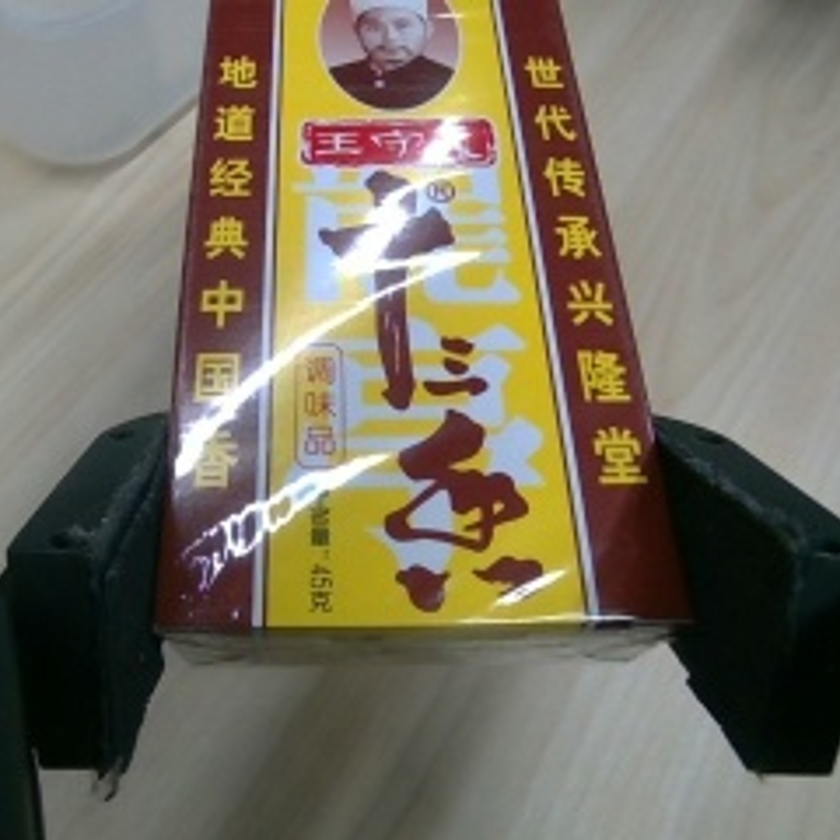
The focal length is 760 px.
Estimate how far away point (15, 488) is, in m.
0.17
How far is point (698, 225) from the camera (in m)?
0.22
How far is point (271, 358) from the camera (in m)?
0.09
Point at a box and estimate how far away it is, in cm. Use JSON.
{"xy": [418, 512], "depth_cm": 8.1}
